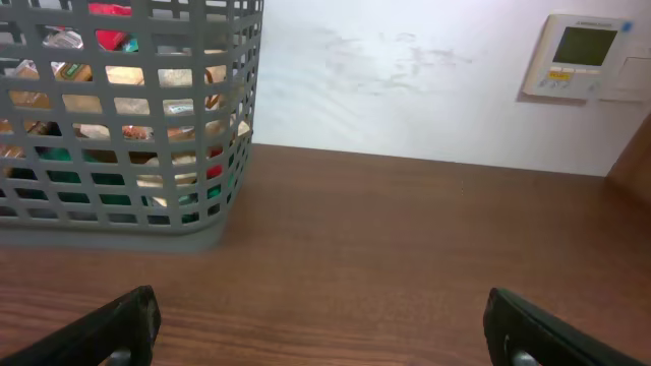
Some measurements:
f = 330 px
The distance between the lens and the surface at 428,317 is 30.7 centimeters.
The 3D distance between the white wall panel at pixel 407,86 and the surface at 428,317 comes to 39.2 centimeters.
Depth-wise, of the surface at 333,94 and the surface at 368,306, the nearer is the surface at 368,306.
The segment joining the surface at 368,306 and the surface at 203,181 has a length of 19.4 centimeters.
The surface at 359,116 and the surface at 40,34 are 45.8 centimeters apart.
distance from the surface at 333,94 to the surface at 570,154 is roughly 45.8 centimeters
Between the surface at 203,181 and the white wall panel at pixel 407,86, the one that comes first in depth is the surface at 203,181.
